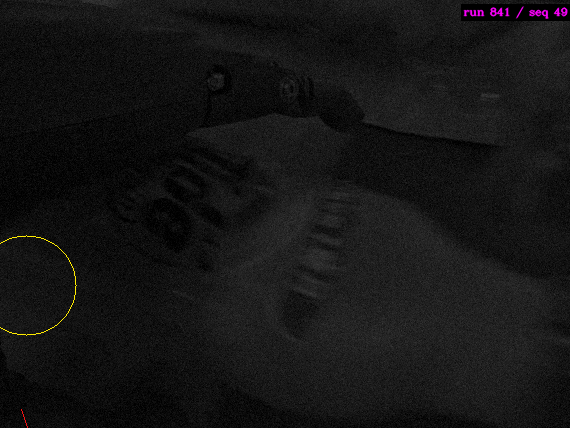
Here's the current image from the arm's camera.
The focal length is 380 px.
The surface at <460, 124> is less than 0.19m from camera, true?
no
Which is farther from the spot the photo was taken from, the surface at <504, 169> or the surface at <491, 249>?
surface at <504, 169>
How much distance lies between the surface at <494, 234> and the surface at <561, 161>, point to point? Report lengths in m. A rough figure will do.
0.09
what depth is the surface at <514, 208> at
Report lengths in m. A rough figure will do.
0.24
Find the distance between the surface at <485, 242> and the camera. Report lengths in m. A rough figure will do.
0.22
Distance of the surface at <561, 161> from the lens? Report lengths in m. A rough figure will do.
0.27
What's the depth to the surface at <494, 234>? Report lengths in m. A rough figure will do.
0.22
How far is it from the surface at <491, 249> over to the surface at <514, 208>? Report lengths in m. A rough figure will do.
0.04
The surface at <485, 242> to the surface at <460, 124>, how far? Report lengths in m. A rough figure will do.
0.11
